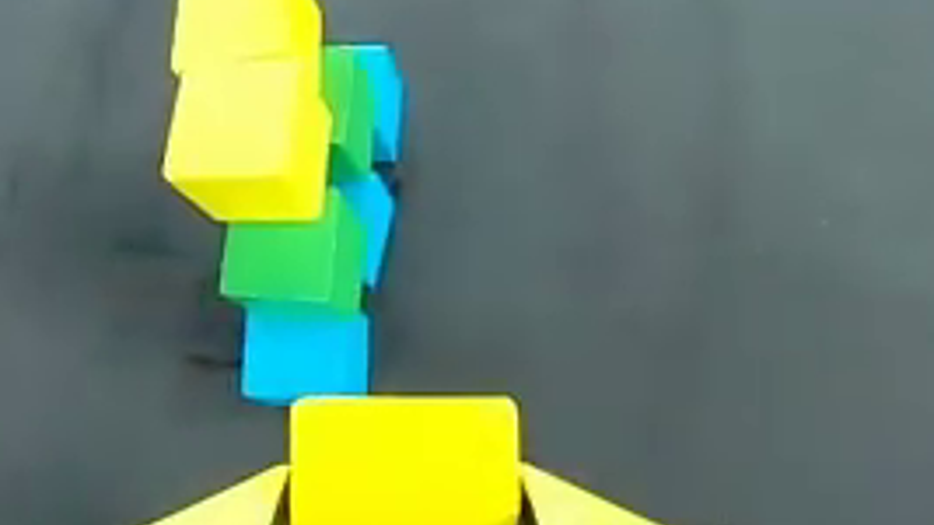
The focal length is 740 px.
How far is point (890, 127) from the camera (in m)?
0.223
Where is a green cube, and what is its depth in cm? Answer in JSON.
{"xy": [348, 92], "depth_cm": 19.8}
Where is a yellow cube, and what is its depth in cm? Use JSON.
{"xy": [404, 481], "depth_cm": 9.4}
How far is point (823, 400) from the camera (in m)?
0.198
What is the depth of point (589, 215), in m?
0.233
